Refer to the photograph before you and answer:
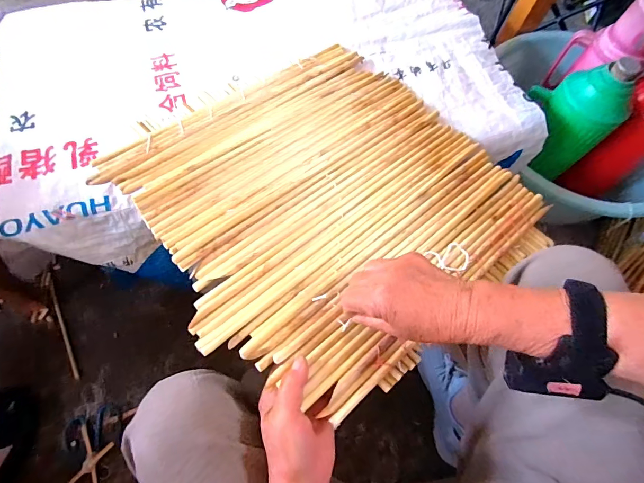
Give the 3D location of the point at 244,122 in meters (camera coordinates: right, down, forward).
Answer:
(-0.107, -0.166, 0.513)

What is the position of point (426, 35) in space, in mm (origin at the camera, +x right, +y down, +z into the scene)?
(188, -374, 670)

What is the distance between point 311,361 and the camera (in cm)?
35.5

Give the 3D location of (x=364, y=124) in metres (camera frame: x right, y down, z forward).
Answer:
(0.063, -0.174, 0.547)

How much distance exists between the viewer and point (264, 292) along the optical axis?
390mm

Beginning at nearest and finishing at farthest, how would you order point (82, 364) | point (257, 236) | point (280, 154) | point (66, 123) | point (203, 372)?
point (203, 372) < point (257, 236) < point (280, 154) < point (66, 123) < point (82, 364)

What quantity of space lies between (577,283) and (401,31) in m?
0.56

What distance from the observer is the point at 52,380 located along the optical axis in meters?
0.68

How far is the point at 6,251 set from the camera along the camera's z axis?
0.65m

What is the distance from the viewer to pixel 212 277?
390 millimetres

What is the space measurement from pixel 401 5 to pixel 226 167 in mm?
504

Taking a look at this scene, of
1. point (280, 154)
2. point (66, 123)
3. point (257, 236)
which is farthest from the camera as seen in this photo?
point (66, 123)

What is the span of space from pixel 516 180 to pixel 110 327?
2.493 feet

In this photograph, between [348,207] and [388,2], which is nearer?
[348,207]

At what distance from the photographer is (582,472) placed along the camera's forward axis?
0.35 meters

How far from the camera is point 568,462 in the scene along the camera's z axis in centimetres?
35.8

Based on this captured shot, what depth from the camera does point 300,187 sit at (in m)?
0.47

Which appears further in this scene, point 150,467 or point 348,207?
point 348,207

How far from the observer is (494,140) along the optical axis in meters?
0.59

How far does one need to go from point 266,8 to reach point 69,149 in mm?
418

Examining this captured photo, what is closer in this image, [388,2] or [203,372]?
[203,372]

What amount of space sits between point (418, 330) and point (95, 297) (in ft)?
2.23

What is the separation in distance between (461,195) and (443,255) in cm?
10.7
